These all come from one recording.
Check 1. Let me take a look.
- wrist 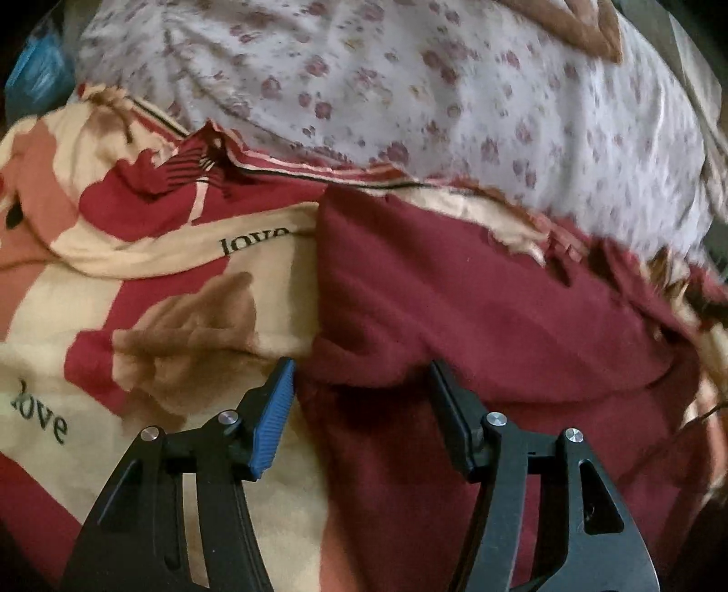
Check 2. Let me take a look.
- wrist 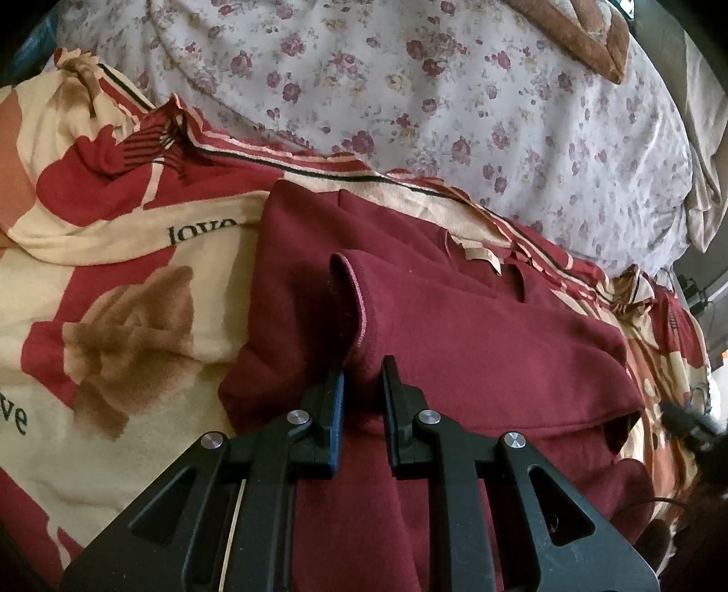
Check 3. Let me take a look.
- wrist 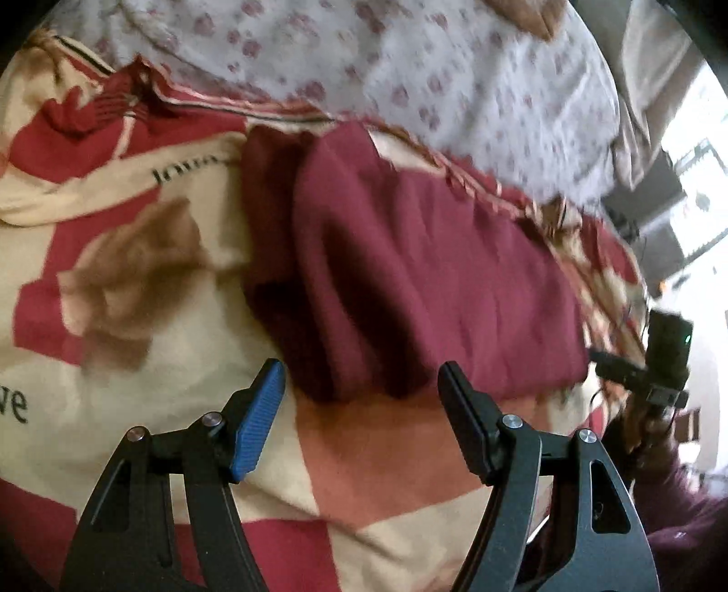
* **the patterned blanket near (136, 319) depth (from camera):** 0.110 meters
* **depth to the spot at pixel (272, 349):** 0.139 meters
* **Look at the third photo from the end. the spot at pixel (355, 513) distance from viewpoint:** 0.090 meters
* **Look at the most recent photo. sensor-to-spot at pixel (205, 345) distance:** 0.121 meters
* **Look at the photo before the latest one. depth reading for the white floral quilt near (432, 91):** 0.235 meters
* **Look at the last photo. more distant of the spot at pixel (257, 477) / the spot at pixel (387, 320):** the spot at pixel (387, 320)
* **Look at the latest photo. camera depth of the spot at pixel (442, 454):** 0.154 meters
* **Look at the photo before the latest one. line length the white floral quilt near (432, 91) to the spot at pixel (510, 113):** 0.105 meters
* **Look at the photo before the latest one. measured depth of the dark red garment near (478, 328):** 0.183 meters
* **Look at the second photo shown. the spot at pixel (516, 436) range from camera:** 0.070 meters
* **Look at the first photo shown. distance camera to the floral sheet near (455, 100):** 0.247 meters
